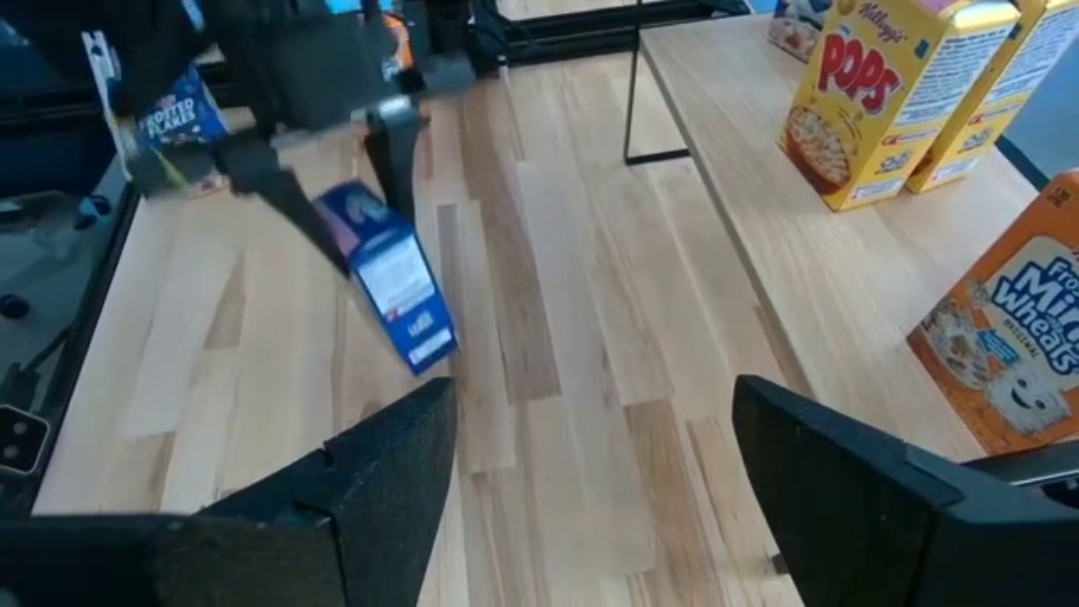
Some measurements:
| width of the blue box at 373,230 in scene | 40 mm |
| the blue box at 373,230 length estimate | 131 mm |
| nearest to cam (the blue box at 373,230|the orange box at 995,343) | The orange box |
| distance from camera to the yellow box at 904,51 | 263 mm |
